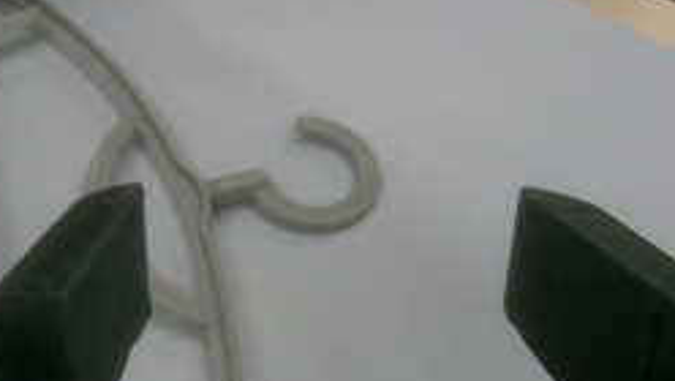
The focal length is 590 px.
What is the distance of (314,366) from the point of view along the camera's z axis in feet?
0.72

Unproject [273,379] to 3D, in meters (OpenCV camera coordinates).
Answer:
(-0.024, 0.069, 0.214)

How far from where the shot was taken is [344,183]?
10.84 inches

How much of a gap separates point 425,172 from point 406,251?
0.05 meters

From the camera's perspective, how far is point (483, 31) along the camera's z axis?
36.6 centimetres

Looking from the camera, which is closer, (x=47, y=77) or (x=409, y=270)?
(x=409, y=270)

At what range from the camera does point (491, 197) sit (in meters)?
0.28

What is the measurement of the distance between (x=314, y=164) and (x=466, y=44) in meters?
0.14

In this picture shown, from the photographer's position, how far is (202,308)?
8.79 inches

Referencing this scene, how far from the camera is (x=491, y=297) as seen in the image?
0.25 meters

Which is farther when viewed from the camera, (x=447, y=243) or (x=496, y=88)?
(x=496, y=88)

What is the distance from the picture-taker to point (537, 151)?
30.5cm

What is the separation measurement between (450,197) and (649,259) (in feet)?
0.65

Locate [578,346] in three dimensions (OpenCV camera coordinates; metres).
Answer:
(0.034, 0.022, 0.089)

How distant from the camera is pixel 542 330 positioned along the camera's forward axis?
9.8 cm

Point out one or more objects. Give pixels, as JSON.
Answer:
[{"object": "flat hanger", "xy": [191, 186]}]

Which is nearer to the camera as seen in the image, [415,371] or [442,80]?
[415,371]

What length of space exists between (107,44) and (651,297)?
0.31m
